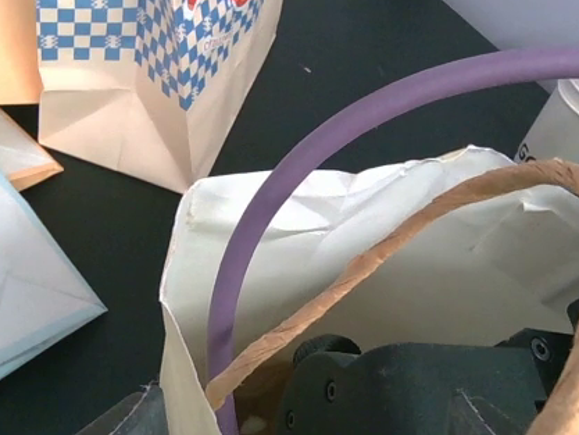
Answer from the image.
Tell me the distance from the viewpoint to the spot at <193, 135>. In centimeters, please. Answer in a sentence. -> The spot at <193, 135> appears at a camera distance of 45.3 cm.
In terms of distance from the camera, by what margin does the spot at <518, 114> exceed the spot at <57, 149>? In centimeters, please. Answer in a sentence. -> Seen from the camera, the spot at <518, 114> lies further off than the spot at <57, 149> by about 19.7 cm.
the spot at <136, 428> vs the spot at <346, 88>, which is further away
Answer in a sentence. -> Out of the spot at <136, 428> and the spot at <346, 88>, the one further from the camera is the spot at <346, 88>.
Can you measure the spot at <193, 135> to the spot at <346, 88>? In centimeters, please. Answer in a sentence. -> The vector from the spot at <193, 135> to the spot at <346, 88> has a length of 25.8 cm.
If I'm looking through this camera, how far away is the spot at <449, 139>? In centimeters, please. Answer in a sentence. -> Along the camera's viewing axis, the spot at <449, 139> is 63.2 cm out.
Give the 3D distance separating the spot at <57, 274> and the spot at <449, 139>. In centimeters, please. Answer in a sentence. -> Measured point to point, the spot at <57, 274> and the spot at <449, 139> are 44.4 cm apart.
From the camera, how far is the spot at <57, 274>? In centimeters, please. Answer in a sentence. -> Looking through the camera, the spot at <57, 274> is about 40.1 cm away.
